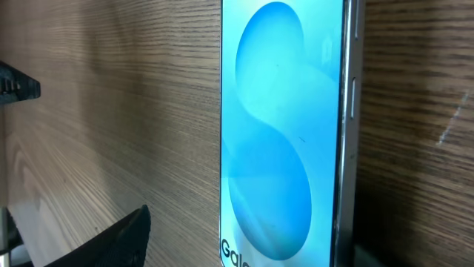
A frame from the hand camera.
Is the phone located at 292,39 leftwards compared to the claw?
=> No
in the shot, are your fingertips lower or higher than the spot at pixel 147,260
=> Higher
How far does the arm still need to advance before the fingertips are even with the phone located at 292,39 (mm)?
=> 8mm
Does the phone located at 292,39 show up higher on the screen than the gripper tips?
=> Yes
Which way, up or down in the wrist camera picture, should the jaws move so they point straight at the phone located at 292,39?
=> Up
